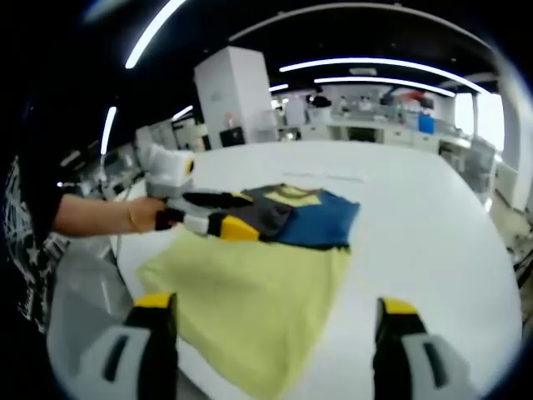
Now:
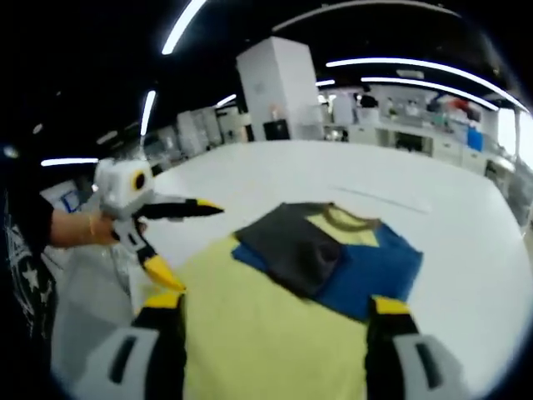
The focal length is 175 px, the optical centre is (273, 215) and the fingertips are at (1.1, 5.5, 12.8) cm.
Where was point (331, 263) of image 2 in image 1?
[284, 215]
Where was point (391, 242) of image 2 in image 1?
[331, 200]
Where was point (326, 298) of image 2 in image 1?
[283, 237]
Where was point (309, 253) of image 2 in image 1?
[267, 215]
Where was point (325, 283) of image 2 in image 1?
[281, 229]
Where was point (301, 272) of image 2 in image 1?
[263, 225]
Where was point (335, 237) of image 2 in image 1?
[287, 203]
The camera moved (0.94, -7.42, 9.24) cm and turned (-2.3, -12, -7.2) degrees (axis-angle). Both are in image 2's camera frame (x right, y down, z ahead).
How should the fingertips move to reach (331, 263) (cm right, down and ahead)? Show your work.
Same point in image 1: (284, 215)
Lens distortion: too large to triangulate
Depth ≈ 23.5 cm
Right of the camera ≈ 8.3 cm
Down from the camera ≈ 6.9 cm
From the fingertips = (right, down, depth) - fingertips = (8.3, 6.9, 23.5) - (1.1, 5.5, 12.8) = (7.2, 1.4, 10.7) cm
Between the fingers? no
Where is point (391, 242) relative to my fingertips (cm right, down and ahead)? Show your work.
Same point in image 1: (331, 200)
Lens distortion: too large to triangulate
Depth ≈ 25.6 cm
Right of the camera ≈ 20.7 cm
Down from the camera ≈ 4.7 cm
From the fingertips = (right, down, depth) - fingertips = (20.7, 4.7, 25.6) - (1.1, 5.5, 12.8) = (19.6, -0.8, 12.8) cm
Between the fingers? no
